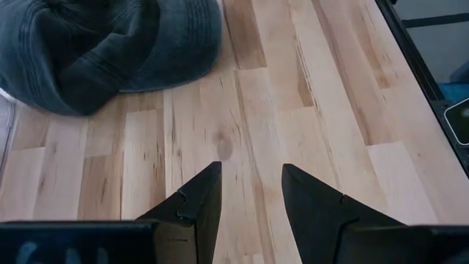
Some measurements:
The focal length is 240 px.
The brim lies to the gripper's left.
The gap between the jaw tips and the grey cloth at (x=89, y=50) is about 252 millimeters.
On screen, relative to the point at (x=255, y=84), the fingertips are lower.
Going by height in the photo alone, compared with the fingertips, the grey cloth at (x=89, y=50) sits higher.
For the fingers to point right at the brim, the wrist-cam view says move up.
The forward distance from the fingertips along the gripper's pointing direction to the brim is 199 millimeters.
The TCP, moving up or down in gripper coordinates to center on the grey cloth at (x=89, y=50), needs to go 54 millimeters up.
